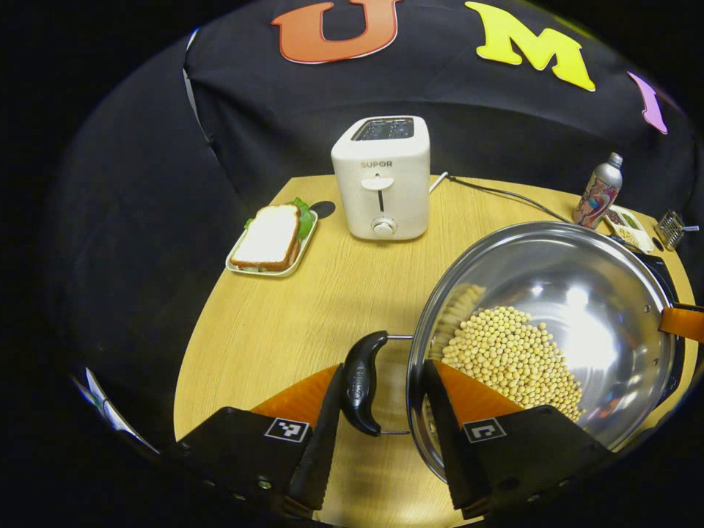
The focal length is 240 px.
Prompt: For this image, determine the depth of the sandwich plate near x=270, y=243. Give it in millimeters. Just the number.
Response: 342

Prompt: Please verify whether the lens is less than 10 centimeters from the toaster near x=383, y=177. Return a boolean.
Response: False

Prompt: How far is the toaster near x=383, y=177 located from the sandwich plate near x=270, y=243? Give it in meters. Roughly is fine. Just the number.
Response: 0.20

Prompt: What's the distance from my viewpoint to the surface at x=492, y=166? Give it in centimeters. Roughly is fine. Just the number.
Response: 48

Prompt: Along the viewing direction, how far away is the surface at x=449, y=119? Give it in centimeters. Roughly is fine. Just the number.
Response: 42

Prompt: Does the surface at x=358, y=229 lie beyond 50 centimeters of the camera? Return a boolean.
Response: False

